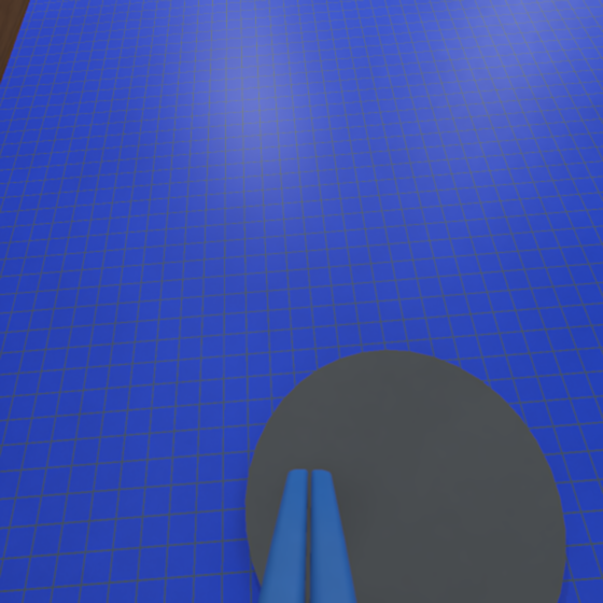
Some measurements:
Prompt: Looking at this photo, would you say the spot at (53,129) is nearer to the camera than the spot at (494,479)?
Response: no

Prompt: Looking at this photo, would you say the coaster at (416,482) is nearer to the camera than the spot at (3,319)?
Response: yes

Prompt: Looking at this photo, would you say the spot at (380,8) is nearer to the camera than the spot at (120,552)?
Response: no

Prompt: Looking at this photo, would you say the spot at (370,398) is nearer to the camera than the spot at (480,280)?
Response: yes

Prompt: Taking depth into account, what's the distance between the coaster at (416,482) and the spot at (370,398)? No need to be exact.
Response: roughly 3cm

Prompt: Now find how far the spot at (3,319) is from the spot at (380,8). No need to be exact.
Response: My estimate is 27cm.

